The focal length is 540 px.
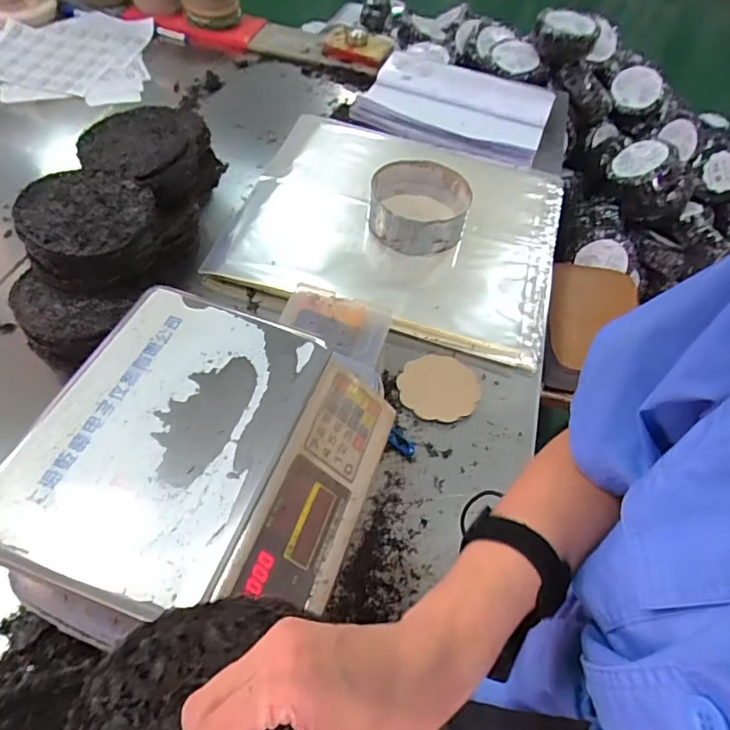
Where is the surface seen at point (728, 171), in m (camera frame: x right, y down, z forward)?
(1.352, -0.719, 1.991)

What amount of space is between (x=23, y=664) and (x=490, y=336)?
843 mm

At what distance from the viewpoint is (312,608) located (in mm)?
521

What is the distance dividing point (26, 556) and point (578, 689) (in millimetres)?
447

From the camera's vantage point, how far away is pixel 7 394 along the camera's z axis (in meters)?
0.880

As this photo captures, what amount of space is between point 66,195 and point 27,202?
0.056 meters

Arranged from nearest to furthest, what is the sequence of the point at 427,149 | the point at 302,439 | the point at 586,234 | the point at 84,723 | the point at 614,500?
the point at 84,723 < the point at 614,500 < the point at 302,439 < the point at 427,149 < the point at 586,234

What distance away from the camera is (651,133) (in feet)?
6.283

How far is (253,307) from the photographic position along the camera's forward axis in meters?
1.024

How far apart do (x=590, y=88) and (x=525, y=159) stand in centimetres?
70.2

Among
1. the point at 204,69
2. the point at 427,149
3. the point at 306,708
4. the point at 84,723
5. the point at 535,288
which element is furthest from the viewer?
the point at 204,69

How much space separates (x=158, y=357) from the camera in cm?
57.6

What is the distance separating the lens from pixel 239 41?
5.181 feet

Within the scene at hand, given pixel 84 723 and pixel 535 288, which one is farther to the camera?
pixel 535 288

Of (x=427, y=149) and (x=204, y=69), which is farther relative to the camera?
(x=204, y=69)

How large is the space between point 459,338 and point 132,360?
1.967 ft

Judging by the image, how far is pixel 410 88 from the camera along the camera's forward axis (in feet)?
4.976

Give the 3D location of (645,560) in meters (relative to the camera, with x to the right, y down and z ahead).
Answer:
(0.138, 0.096, 0.263)

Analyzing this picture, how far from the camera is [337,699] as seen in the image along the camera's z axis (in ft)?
0.746

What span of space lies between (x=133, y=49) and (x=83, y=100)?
23.0 centimetres

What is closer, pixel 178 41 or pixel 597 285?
pixel 597 285

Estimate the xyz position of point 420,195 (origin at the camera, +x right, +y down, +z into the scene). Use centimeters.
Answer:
(12.6, -38.4, 121.6)

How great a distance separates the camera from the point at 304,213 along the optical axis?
3.753 ft
